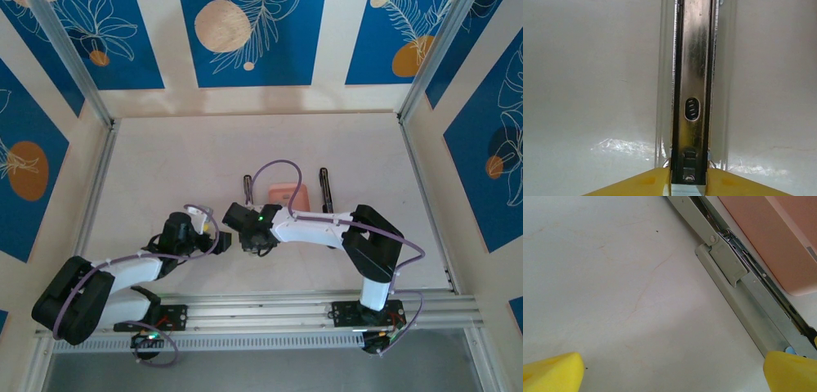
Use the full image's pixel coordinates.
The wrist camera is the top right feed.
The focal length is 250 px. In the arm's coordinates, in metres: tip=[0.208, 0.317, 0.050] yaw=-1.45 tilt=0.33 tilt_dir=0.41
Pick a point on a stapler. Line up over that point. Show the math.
Stapler: at (693, 64)
Going straight down, the gripper lands at: (690, 175)
Error right in the picture ~ 0.000 m
Error up in the picture ~ 0.042 m
Picture right, in the arm's axes = (cos(yaw), sin(yaw)) = (cos(-1.45), sin(-1.45)) = (0.121, -0.993)
Picture up, in the arm's axes = (-sin(yaw), cos(yaw)) = (0.993, 0.121)
Move = error right * picture right + error up * picture up = 0.000 * (0.121, -0.993) + 0.042 * (0.993, 0.121) = (0.042, 0.005) m
Goal = tip + move = (0.208, 0.317) + (0.042, 0.005) = (0.250, 0.322) m
Length of the move = sqrt(0.042**2 + 0.005**2) = 0.042 m
Lined up before moving (within 0.02 m)? 0.042 >= 0.02, so no
